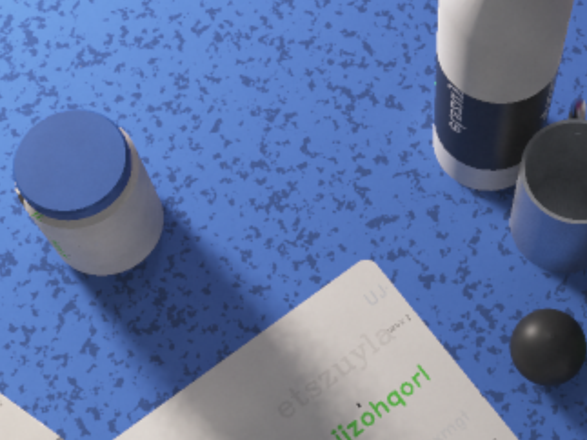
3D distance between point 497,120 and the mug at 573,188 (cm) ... 14.1
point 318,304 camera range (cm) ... 98.2
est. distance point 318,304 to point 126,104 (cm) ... 23.7
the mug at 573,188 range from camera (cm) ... 99.5
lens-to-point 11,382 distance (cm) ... 98.1
